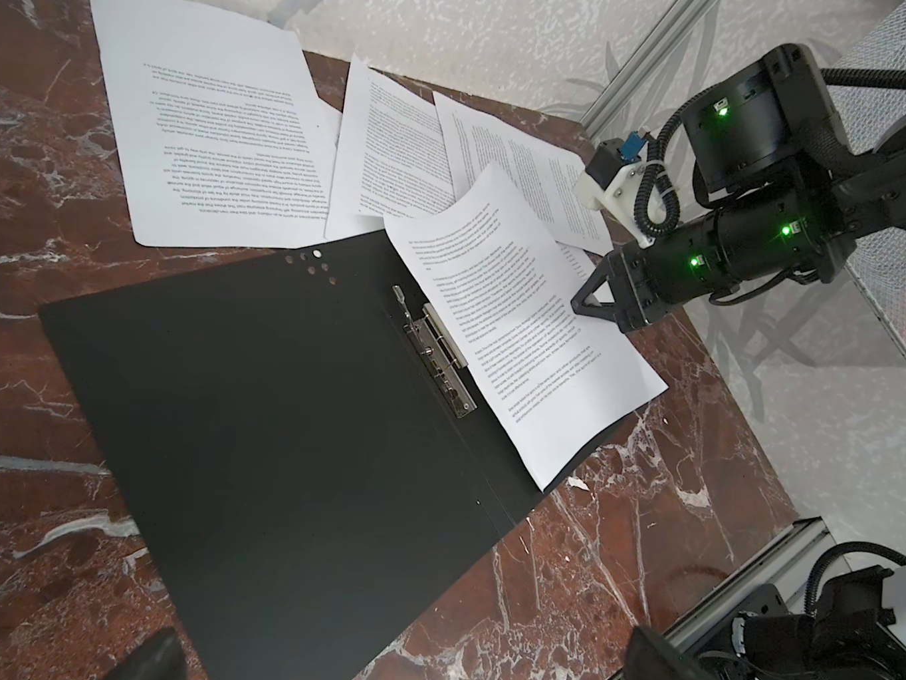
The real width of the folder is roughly 30 centimetres.
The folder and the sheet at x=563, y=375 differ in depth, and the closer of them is the folder.
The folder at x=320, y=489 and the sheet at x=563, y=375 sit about 29 centimetres from each other.
